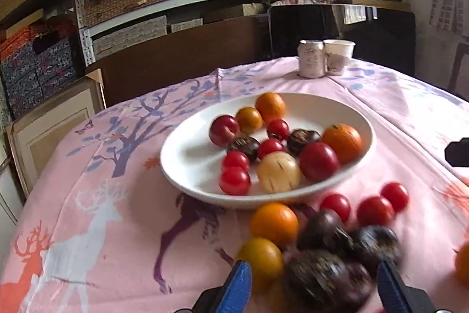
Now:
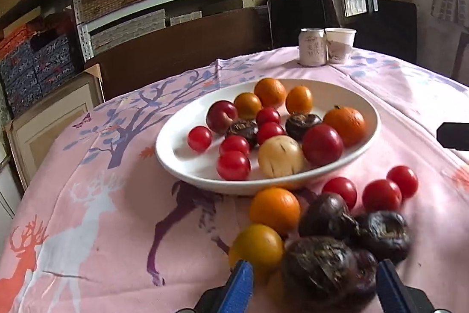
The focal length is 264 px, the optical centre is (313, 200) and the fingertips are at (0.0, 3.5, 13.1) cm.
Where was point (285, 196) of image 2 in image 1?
[284, 211]
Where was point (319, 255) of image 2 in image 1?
[315, 268]
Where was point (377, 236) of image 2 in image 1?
[369, 250]
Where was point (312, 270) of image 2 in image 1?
[309, 281]
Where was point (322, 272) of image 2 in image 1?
[317, 284]
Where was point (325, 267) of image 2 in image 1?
[320, 279]
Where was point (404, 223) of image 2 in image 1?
[395, 238]
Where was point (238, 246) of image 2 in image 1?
[240, 256]
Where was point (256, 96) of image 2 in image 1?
[256, 110]
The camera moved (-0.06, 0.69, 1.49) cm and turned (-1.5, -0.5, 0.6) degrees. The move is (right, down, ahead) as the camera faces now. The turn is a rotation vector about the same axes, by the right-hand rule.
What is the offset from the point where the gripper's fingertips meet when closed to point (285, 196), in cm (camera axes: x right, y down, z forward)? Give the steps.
Match in image 1: (284, 211)
Lens distortion: small
With the camera's turn undone = (284, 211) rotated by (1.5, 0.5, -0.6) degrees = (286, 204)
Disparity in y = 204 - 196 = 8 px, too small to triangulate
Estimated depth ≈ 18.8 cm
Right of the camera = (x - centre x) × depth / focal length = (285 - 313) × 18.8 / 264 = -2.0 cm
Down from the camera = (y - centre y) × depth / focal length = (196 - 200) × 18.8 / 264 = -0.3 cm
From the fingertips = (right, down, depth) - fingertips = (-2.0, -0.3, 18.8) - (0.0, 3.5, 13.1) = (-2.0, -3.8, 5.7) cm
Would the fingertips close on that exact spot? no
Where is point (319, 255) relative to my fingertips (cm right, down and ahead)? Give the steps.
Match in image 1: (315, 268)
Lens distortion: small
With the camera's turn undone = (315, 268) rotated by (1.5, 0.5, -0.6) degrees = (318, 261)
Disparity in y = 261 - 255 = 6 px, too small to triangulate
Estimated depth ≈ 13.3 cm
Right of the camera = (x - centre x) × depth / focal length = (319 - 313) × 13.3 / 264 = 0.3 cm
Down from the camera = (y - centre y) × depth / focal length = (255 - 200) × 13.3 / 264 = 2.8 cm
From the fingertips = (right, down, depth) - fingertips = (0.3, 2.8, 13.3) - (0.0, 3.5, 13.1) = (0.3, -0.7, 0.2) cm
Would the fingertips close on that exact spot? yes
